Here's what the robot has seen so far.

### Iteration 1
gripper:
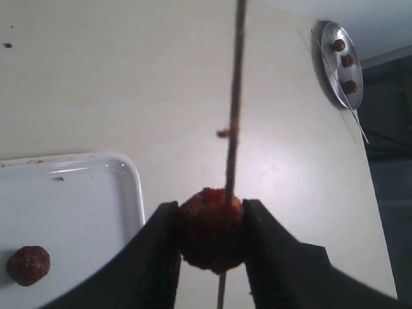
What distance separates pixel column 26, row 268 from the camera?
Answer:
220 mm
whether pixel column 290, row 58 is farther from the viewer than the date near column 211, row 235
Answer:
Yes
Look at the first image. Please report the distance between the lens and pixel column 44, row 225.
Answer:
254 mm
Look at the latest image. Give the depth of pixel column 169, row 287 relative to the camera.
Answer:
95 mm

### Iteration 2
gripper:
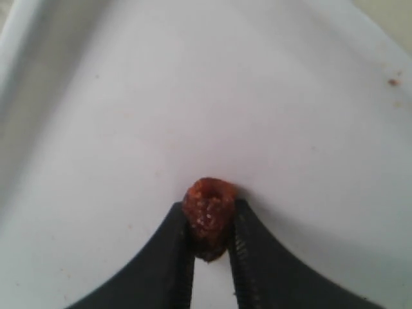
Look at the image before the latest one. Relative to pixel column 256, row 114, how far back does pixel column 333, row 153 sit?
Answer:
157 mm

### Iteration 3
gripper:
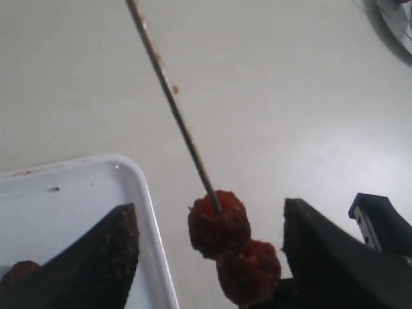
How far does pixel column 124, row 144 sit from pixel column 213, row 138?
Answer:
94 mm

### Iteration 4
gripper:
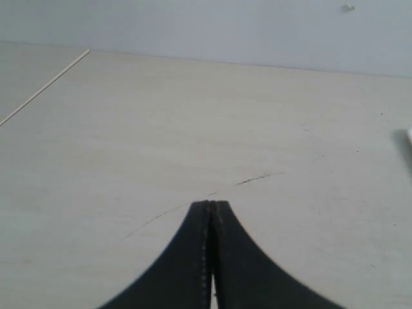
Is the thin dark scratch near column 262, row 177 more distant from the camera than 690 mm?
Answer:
No
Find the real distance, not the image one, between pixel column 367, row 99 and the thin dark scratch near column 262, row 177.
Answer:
297 mm
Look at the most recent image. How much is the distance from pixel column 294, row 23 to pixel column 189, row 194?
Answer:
416 mm
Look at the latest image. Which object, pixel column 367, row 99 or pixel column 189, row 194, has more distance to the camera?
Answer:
Pixel column 367, row 99
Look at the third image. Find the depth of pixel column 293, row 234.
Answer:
107 mm
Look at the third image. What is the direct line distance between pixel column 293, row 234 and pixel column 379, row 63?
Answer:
488 mm
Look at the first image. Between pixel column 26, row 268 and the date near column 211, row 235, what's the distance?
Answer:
179 mm
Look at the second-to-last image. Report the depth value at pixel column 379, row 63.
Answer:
503 mm
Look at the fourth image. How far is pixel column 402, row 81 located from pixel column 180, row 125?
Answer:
458 mm
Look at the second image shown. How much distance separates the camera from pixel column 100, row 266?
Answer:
141 mm
